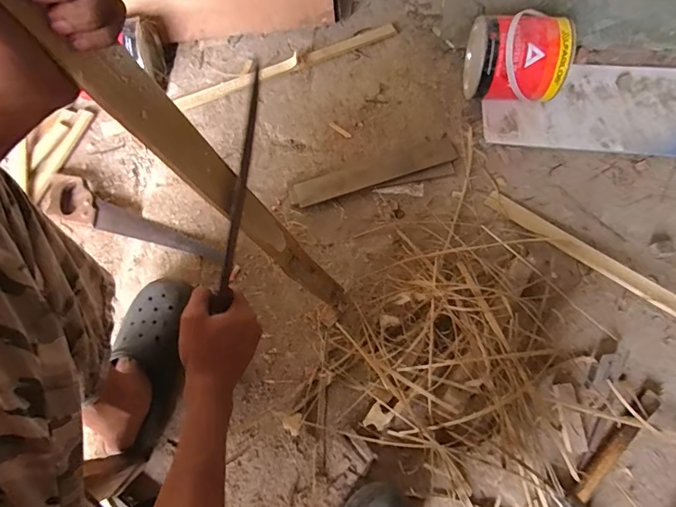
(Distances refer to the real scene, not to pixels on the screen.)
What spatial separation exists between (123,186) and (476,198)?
28.60 inches

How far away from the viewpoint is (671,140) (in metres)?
0.87

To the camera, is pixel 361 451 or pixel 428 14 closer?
pixel 361 451

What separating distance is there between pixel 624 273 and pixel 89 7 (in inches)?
33.54

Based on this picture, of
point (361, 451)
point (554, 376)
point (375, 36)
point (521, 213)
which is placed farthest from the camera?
point (375, 36)

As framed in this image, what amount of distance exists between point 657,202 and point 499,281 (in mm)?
404

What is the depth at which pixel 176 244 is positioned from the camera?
0.82m

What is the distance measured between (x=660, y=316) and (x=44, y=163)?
1249 millimetres

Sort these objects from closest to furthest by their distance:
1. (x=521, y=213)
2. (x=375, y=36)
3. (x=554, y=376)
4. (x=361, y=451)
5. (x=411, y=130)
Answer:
(x=361, y=451), (x=554, y=376), (x=521, y=213), (x=411, y=130), (x=375, y=36)

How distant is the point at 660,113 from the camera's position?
89.7 centimetres

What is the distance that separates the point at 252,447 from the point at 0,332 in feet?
1.46

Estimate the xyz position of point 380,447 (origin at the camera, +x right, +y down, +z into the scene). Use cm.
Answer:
(6.8, 31.3, 68.9)

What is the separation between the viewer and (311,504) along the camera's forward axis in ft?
2.17

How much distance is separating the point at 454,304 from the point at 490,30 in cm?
51.4

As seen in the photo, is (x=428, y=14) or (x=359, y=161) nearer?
(x=359, y=161)

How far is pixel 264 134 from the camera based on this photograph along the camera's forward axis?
902mm

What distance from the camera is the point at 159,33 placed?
968mm

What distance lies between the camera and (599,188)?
2.794 feet

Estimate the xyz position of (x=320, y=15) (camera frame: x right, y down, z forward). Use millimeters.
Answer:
(-40, -535, 957)

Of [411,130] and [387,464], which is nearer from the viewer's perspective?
[387,464]

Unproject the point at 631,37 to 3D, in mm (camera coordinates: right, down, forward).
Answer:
(640, -471, 932)

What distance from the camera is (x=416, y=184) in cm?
85.0

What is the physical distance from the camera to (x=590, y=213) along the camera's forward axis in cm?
82.9
